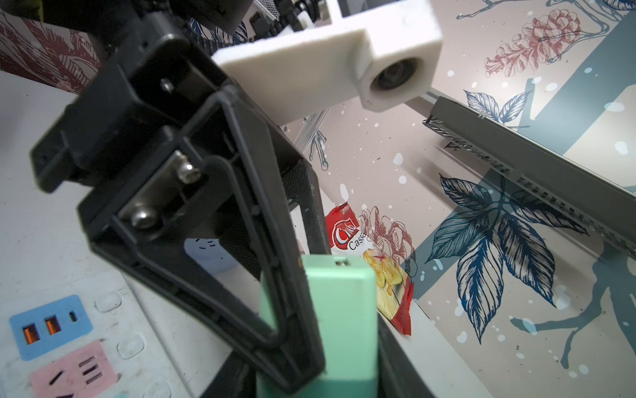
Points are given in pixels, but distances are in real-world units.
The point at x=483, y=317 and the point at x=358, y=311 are 624 millimetres apart.
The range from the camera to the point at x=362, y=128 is 762 millimetres.
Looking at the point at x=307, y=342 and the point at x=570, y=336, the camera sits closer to the point at x=307, y=342.
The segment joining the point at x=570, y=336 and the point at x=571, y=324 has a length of 21 millimetres.
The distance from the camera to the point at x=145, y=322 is 194 millimetres.
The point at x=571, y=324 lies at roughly 435 millimetres from the camera.
